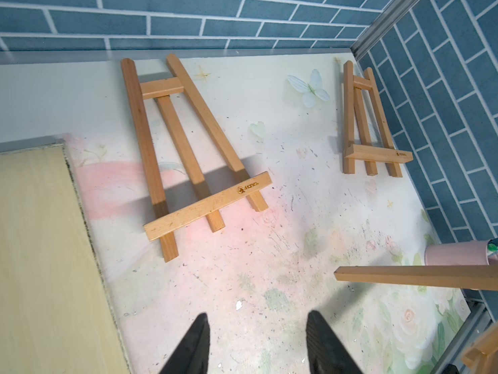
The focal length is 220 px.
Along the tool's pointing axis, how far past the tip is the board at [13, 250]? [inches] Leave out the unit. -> 5.0
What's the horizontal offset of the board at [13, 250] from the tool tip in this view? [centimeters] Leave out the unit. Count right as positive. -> -26.4
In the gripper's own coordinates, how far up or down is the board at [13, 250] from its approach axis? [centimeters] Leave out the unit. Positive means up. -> -7.8
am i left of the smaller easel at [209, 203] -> No.
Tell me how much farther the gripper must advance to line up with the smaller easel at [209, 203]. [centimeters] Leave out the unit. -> 20.7
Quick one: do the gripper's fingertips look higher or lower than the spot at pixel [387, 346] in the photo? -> Higher.
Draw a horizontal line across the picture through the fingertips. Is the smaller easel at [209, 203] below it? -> No.
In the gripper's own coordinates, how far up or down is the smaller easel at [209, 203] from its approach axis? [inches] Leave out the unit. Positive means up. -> -2.9
